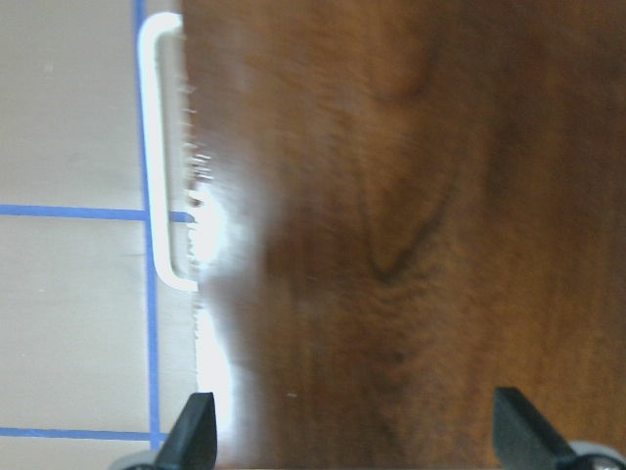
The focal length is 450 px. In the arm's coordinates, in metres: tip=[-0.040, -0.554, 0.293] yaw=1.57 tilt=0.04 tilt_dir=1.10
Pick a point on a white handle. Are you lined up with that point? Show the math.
White handle: pixel (161, 147)
Going straight down, the gripper lands at: (333, 322)
Error right in the picture ≈ -0.148 m
Error up in the picture ≈ 0.110 m
Picture right, in the arm's axes = (cos(yaw), sin(yaw)) = (cos(1.57), sin(1.57)) = (0.001, 1.000)
Picture up, in the arm's axes = (-sin(yaw), cos(yaw)) = (-1.000, 0.001)
Move = error right · picture right + error up · picture up = -0.148 · (0.001, 1.000) + 0.110 · (-1.000, 0.001) = (-0.110, -0.148) m
Goal = tip + move = (-0.040, -0.554) + (-0.110, -0.148) = (-0.150, -0.702) m
Length of the move = √((-0.110)² + (-0.148)²) = 0.184 m
Lined up (within 0.02 m)? 0.184 ≥ 0.02, so no
